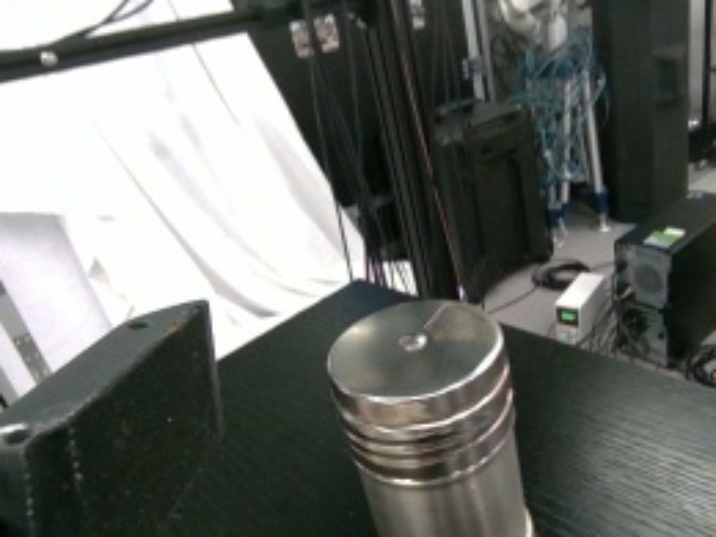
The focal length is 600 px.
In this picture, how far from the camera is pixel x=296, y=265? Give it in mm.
1970 millimetres
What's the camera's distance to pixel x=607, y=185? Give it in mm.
2315 millimetres
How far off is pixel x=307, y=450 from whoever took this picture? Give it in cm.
23.4 centimetres
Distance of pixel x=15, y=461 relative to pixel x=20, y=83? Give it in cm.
171.3 centimetres
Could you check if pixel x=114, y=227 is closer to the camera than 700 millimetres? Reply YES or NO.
NO
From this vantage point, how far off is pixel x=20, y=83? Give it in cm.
153.5 centimetres
